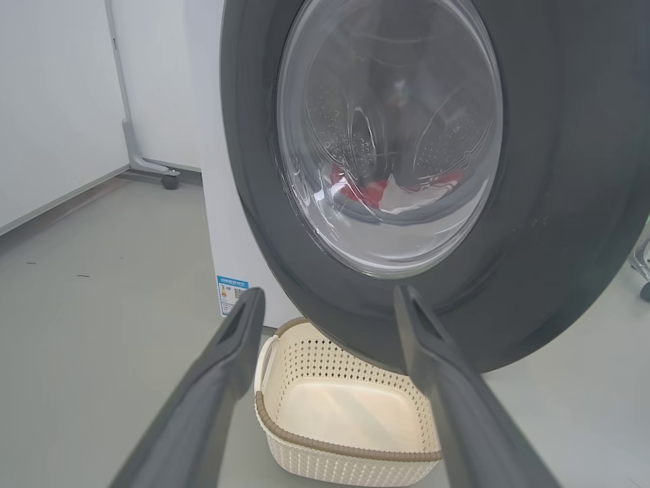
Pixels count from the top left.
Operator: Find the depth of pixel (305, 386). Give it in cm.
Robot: Around 57.7 cm.
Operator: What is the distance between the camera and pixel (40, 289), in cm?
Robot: Depth: 73.2 cm.
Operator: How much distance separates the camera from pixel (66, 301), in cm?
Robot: Maybe 71.1 cm.
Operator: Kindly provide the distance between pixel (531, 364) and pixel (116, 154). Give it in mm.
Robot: It comes to 1340 mm.
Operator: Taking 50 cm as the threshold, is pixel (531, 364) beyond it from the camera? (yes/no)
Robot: Yes.
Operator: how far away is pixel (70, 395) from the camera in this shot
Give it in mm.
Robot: Somewhere near 535 mm.
